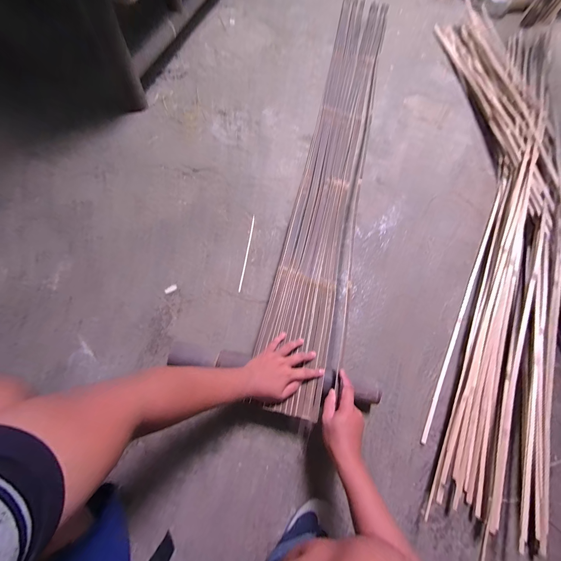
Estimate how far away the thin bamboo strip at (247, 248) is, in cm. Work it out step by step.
Endpoints: (254, 215), (239, 292)
True size ~ 23.3 cm
Size in the image = sqrt((254 - 239)**2 + (292 - 215)**2) = 78 px
Focal length ~ 270 px
Depth = focal length * true size / size in the image = 270 * 23.3 / 78 = 80.7 cm
